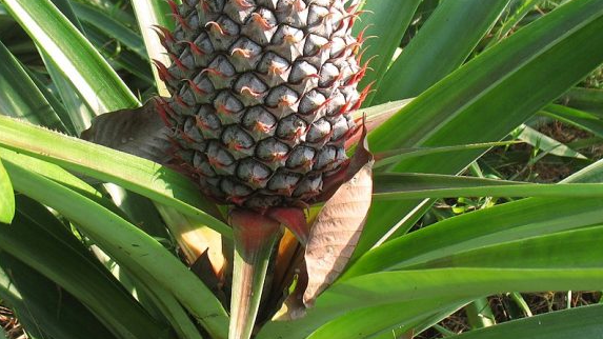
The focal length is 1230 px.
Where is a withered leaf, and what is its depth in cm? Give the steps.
Pixel: (339, 226)
Endpoints: (305, 304), (366, 144)
Apparent size = √((366 - 305)² + (304 - 144)²) = 171 px
True size ≈ 11.1 cm
Depth = focal length × true size / apparent size = 1230 × 11.1 / 171 = 79.8 cm
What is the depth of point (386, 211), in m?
0.874
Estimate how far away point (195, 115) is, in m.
0.836
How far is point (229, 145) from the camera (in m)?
0.825
